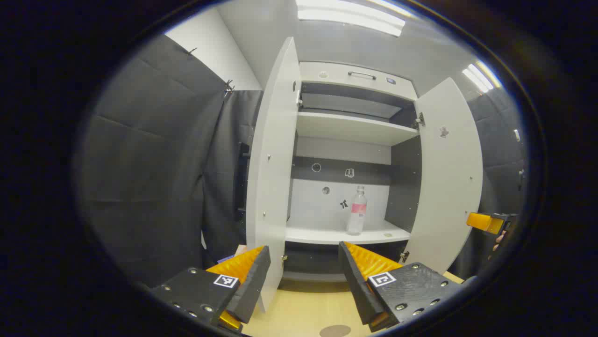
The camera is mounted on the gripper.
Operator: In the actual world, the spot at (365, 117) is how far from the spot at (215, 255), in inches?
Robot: Best guess: 57.3 in.
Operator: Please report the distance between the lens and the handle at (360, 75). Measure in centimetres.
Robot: Around 47.6 cm.
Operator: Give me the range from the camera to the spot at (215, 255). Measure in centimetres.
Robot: It's about 81.8 cm away.
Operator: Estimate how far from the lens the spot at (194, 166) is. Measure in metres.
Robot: About 0.808 m from the camera.
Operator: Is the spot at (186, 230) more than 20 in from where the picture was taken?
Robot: Yes
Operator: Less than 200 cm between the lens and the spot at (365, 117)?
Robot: Yes
